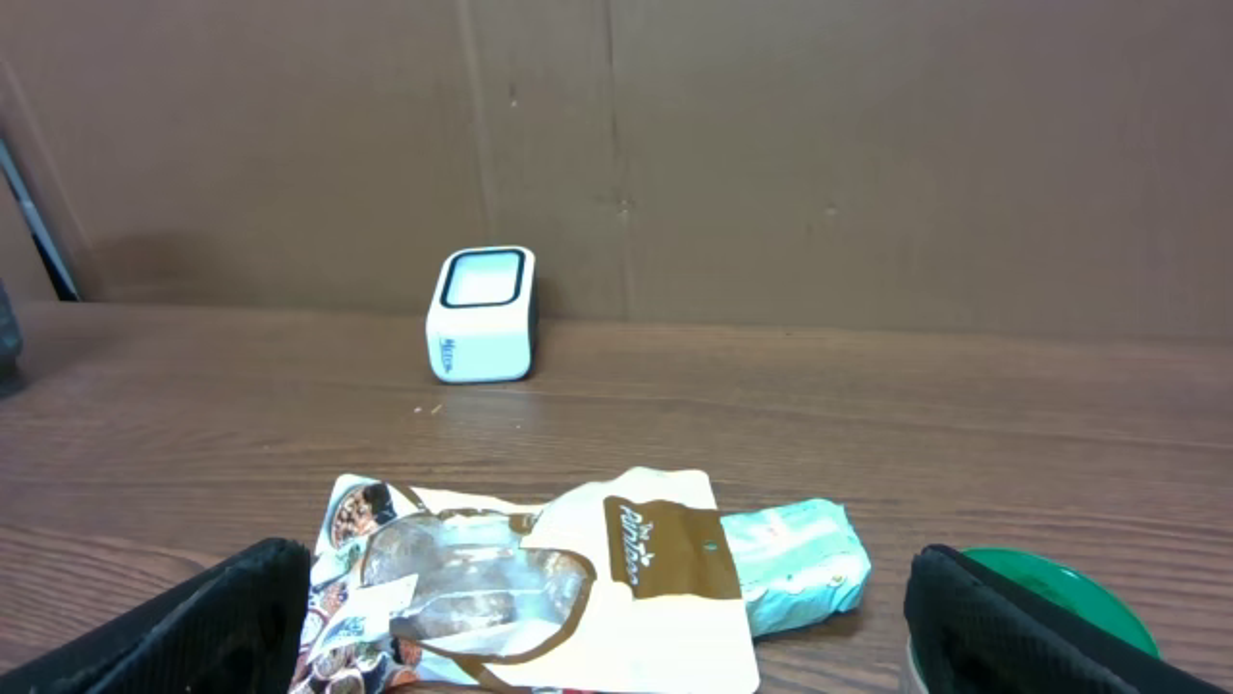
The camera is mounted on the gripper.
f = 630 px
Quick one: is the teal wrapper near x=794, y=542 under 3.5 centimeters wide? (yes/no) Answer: No
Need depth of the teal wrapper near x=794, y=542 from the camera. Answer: Its depth is about 315 millimeters.
